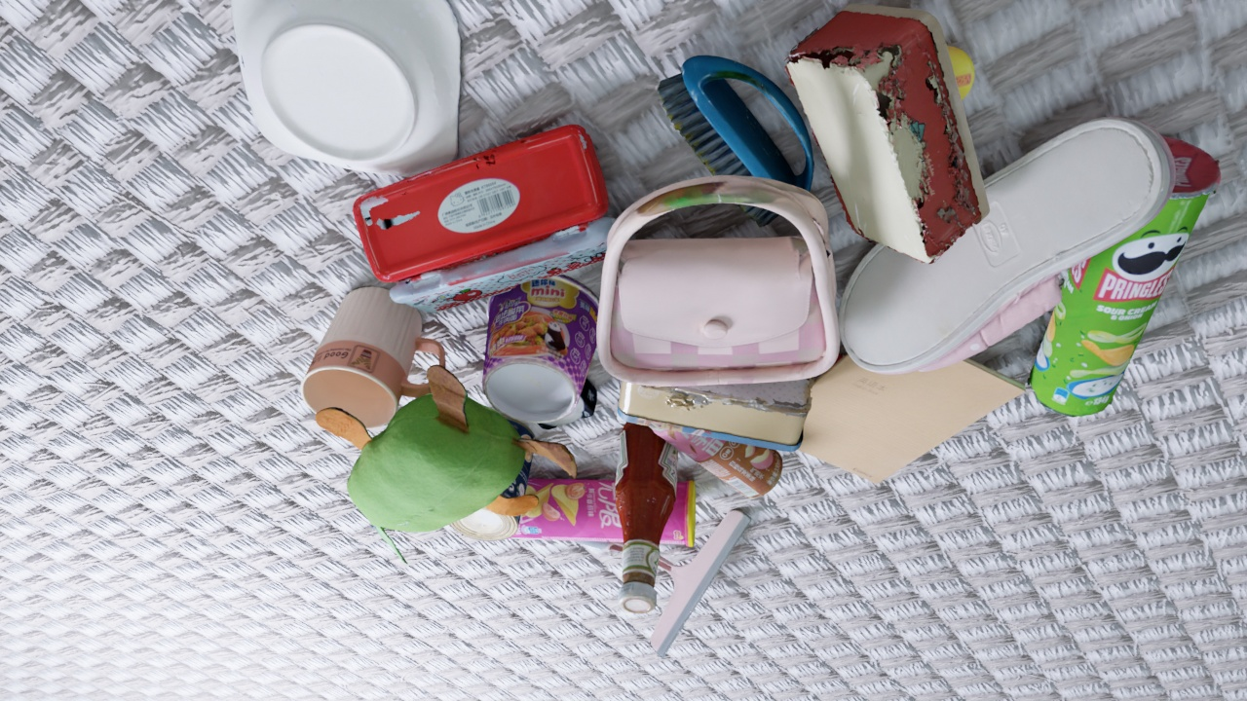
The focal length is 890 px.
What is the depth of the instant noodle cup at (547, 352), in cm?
78.9
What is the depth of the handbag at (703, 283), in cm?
66.7
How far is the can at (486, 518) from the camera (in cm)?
92.1
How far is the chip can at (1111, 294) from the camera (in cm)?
69.7
